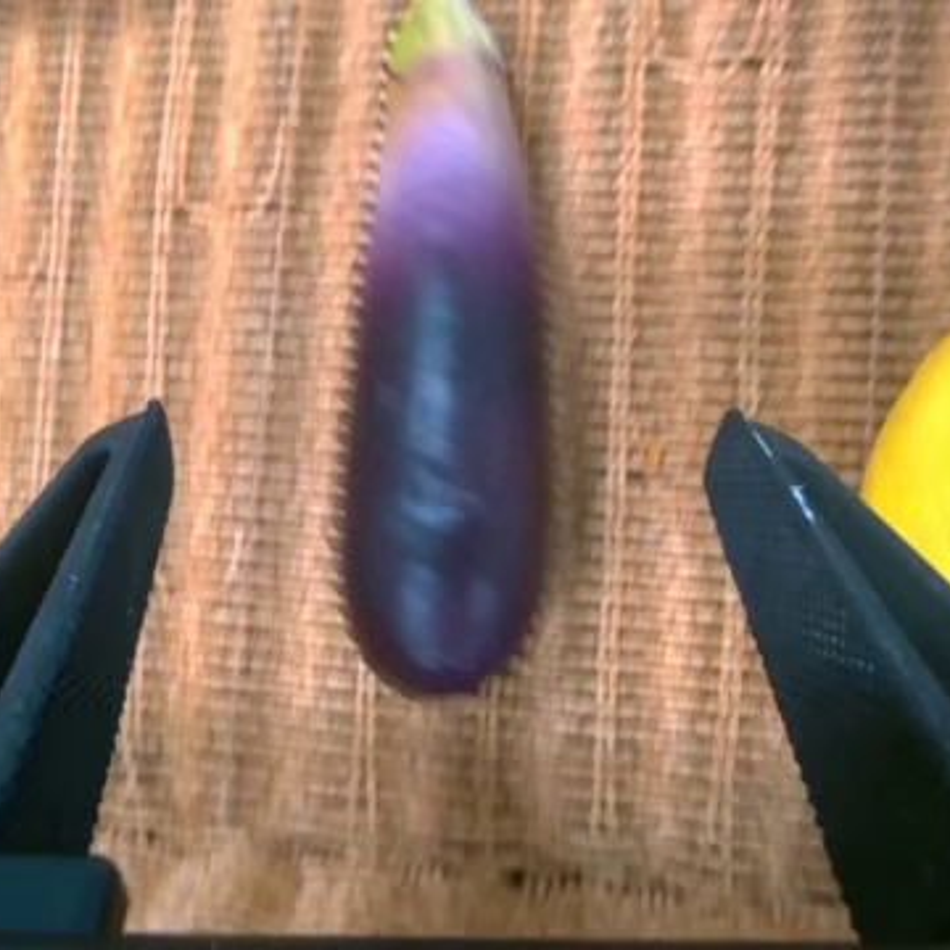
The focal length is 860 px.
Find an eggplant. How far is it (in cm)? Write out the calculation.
Location: (444, 420)
Edge pixels: (356, 345), (541, 352)
Apparent size = √((541 - 356)² + (352 - 345)²) = 185 px
Physical size ≈ 3.9 cm
Depth = focal length × physical size / apparent size = 860 × 3.9 / 185 = 18.1 cm
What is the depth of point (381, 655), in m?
0.181
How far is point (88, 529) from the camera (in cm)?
10.0
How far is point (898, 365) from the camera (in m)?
0.196
